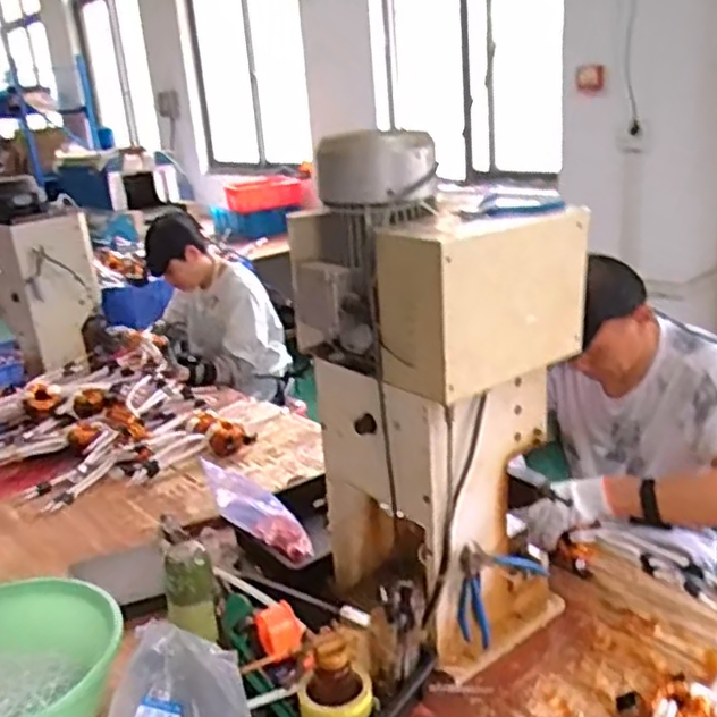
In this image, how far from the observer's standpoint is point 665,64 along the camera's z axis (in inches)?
93.70

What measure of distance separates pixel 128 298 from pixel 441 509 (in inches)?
73.17

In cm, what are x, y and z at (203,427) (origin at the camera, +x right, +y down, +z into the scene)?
(-36.1, 16.0, 175.7)

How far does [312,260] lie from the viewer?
1.080 meters

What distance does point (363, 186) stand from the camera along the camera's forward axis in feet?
3.210

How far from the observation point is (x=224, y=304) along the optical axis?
7.370ft

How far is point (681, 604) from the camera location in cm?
116.9

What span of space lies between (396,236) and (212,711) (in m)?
0.611

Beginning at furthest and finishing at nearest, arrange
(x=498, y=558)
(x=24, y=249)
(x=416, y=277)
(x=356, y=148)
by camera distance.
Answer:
(x=24, y=249) > (x=498, y=558) > (x=356, y=148) > (x=416, y=277)

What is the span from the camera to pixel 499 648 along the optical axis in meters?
1.092

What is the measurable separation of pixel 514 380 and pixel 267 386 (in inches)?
56.87

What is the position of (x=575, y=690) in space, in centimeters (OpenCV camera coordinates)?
(29.6, 45.2, 102.6)

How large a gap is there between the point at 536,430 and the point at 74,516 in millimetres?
1000

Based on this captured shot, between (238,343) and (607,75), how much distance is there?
1.522 m

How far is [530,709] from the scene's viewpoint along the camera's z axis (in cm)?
100.2

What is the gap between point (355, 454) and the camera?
3.835 feet

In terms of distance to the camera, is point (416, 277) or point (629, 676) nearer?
point (416, 277)

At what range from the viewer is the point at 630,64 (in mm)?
2406

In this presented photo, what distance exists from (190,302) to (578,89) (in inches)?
60.30

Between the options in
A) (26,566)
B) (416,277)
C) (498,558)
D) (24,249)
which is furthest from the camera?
(24,249)

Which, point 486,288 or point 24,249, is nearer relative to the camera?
point 486,288

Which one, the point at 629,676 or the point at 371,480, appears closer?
the point at 629,676

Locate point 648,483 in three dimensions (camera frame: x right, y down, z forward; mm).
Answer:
(468, 203, 1219)
